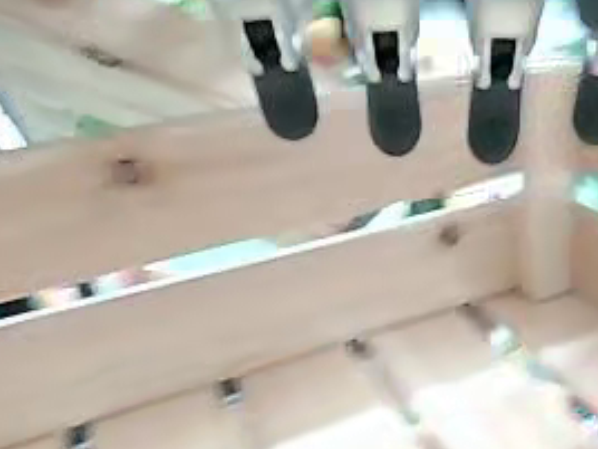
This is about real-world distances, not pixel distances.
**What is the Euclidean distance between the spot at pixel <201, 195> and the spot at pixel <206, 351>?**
Straight line: 7.9cm.

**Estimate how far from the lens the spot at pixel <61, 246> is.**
About 34.8cm.

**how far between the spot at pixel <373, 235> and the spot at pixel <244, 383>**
That's roughly 10.3cm.

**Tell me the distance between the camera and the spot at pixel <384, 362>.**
About 37.1cm.

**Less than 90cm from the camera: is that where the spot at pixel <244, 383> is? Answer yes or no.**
yes

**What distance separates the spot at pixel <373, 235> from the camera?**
Its depth is about 38.1cm.

